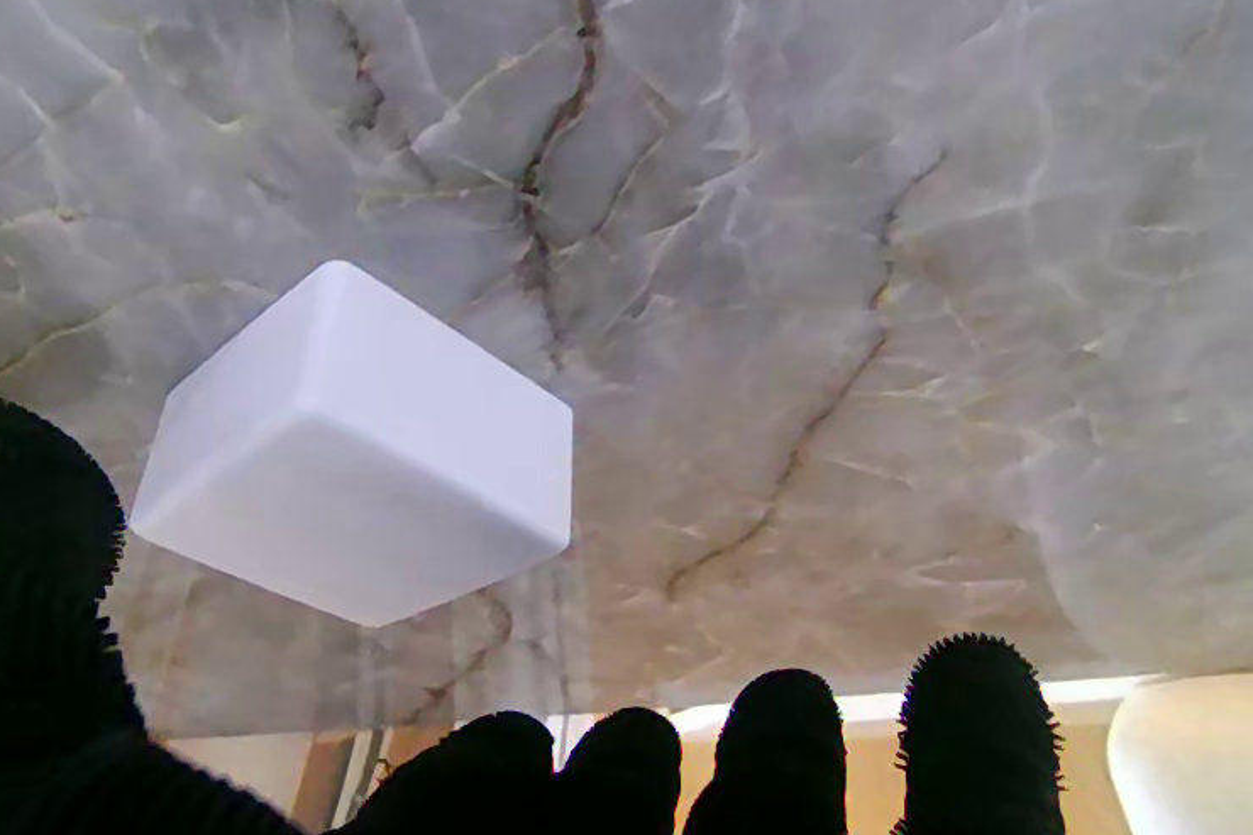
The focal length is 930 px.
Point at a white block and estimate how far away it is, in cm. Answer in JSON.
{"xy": [358, 446], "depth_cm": 14.3}
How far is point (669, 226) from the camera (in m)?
0.14
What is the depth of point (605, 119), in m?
0.13
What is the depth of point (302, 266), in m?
0.15
